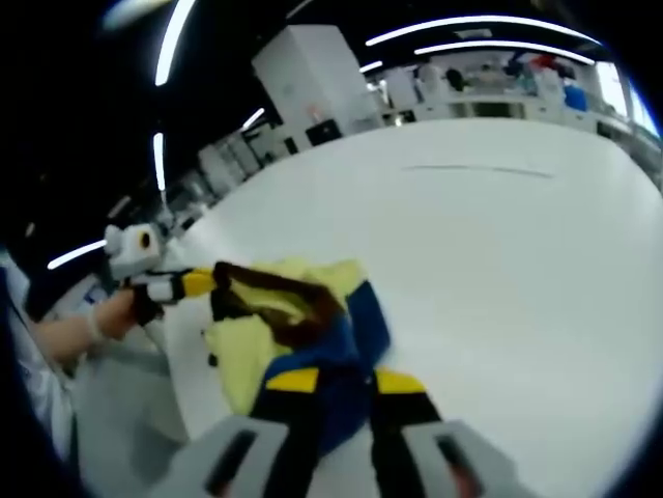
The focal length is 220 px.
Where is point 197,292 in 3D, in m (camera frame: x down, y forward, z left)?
(0.030, 0.223, 0.175)

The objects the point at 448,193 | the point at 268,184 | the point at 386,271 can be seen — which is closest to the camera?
the point at 386,271

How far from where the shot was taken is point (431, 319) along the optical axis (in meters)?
0.161

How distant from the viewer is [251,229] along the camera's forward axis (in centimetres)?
51.2

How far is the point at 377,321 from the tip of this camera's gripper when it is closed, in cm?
4.6

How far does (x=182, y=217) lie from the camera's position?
12.919 ft

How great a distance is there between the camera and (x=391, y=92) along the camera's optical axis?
173.9cm

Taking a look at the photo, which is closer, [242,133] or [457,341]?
[457,341]

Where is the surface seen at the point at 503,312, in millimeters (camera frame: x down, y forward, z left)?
(35, 132, -127)

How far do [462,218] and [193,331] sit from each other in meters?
0.430

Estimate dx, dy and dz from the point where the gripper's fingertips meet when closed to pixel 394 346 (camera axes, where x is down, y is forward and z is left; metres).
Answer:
(0.006, 0.031, -0.030)

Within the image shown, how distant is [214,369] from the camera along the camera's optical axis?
0.210 meters

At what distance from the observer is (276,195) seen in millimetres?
662

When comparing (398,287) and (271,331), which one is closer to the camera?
(271,331)

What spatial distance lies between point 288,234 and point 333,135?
2430mm

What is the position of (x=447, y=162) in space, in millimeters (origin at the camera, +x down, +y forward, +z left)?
(-210, 363, -213)

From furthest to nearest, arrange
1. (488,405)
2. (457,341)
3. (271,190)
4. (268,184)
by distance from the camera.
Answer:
(268,184) > (271,190) > (457,341) > (488,405)

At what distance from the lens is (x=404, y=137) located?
0.638 m

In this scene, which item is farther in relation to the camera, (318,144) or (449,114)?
(318,144)

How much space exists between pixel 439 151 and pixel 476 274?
38.6cm

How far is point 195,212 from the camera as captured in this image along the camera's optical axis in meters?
4.070

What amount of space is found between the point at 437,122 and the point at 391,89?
65.47 inches

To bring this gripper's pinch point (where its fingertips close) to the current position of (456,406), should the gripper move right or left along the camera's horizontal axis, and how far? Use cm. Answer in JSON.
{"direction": "right", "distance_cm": 6.3}

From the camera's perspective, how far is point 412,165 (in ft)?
1.338

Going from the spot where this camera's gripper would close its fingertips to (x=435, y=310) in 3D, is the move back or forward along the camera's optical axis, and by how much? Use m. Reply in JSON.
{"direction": "forward", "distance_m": 0.036}

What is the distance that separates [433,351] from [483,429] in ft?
0.234

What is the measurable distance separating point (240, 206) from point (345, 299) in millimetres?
798
